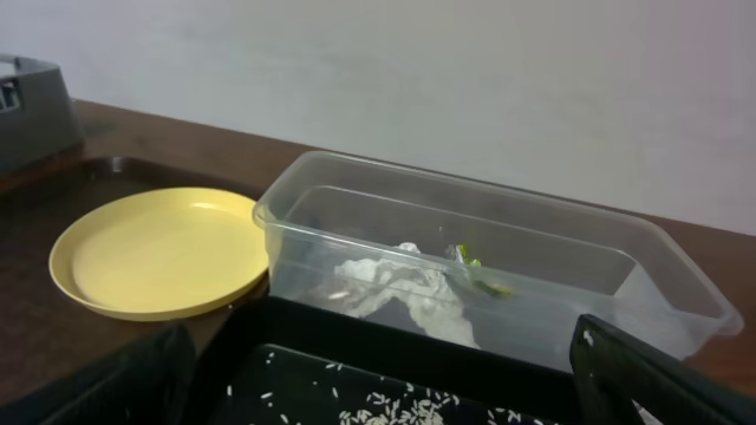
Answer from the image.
How far do the arm's fingertips sit from the black tray located at 281,338? Answer in cm. Roughly is fine.
Answer: 21
How far do the arm's fingertips sit from the yellow plate located at 158,257? Answer in cm. Roughly is fine.
Answer: 32
